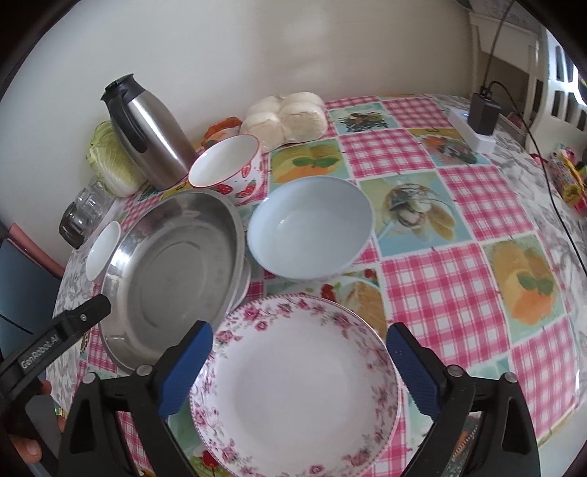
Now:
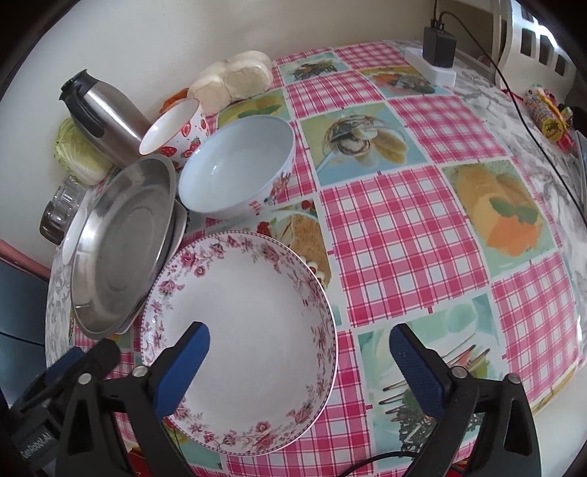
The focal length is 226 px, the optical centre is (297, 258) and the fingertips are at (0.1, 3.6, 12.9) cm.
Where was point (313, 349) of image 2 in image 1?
[372, 405]
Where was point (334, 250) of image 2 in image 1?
[393, 319]
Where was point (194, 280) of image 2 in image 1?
[254, 333]
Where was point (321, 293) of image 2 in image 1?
[389, 362]
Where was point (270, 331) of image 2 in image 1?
[330, 387]
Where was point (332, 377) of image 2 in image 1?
[393, 428]
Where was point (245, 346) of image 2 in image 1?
[305, 399]
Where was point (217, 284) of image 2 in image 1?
[279, 340]
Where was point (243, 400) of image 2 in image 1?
[298, 446]
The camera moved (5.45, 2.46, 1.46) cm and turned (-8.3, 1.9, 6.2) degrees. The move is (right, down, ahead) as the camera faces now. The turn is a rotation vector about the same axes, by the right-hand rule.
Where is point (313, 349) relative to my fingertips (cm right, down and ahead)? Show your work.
Same point in image 1: (372, 405)
Lens distortion: too large to triangulate
Depth by eye ≈ 14.7 cm
Right of the camera ≈ 1.1 cm
Down from the camera ≈ 6.3 cm
Offset = (right, down, depth) - fingertips = (1.1, 6.3, 14.7) - (0.1, 3.6, 12.9) = (1.0, 2.7, 1.8) cm
Would closing now pinch that exact spot? no
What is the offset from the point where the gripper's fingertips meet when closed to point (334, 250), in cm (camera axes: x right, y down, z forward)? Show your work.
Same point in image 1: (393, 319)
Lens distortion: too large to triangulate
Depth by eye ≈ 17.9 cm
Right of the camera = (x - centre x) * depth / focal length = (334 - 297) * 17.9 / 226 = 2.9 cm
Down from the camera = (y - centre y) * depth / focal length = (250 - 258) * 17.9 / 226 = -0.6 cm
Offset = (right, down, depth) - fingertips = (2.9, -0.6, 17.9) - (0.1, 3.6, 12.9) = (2.8, -4.2, 5.0) cm
Would closing now pinch that exact spot? no
